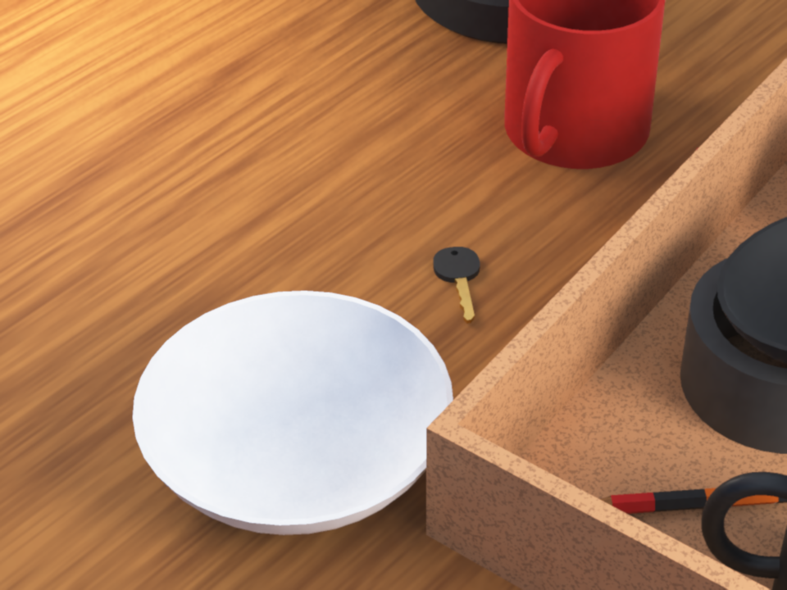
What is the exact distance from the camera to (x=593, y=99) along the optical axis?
0.96 metres

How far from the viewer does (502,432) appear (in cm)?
80.1

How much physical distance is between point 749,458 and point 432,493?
6.52 inches

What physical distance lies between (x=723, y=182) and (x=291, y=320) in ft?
0.82

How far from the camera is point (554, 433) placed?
84.3 cm

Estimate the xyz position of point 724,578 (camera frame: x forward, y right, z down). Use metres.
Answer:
(0.688, 0.134, 0.115)

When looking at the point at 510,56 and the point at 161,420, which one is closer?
the point at 161,420

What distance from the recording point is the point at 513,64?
38.74 inches

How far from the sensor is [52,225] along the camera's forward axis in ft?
3.18

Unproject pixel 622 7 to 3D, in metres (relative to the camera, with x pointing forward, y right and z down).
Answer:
(1.014, 0.137, -0.172)

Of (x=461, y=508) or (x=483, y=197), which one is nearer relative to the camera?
(x=461, y=508)

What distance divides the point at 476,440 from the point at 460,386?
0.423ft

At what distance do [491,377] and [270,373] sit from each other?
142 millimetres

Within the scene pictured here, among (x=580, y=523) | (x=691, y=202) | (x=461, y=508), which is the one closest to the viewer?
(x=580, y=523)

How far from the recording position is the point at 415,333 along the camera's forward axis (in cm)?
84.0

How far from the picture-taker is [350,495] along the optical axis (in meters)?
0.81

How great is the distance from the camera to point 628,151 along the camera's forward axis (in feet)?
3.29
